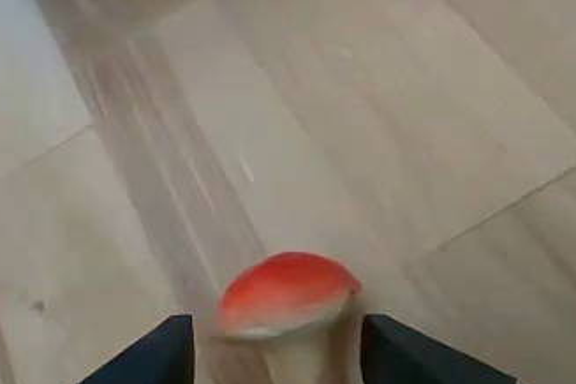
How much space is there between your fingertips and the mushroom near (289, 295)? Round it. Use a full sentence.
Measured from the fingertips, the mushroom near (289, 295) is 1 cm away.

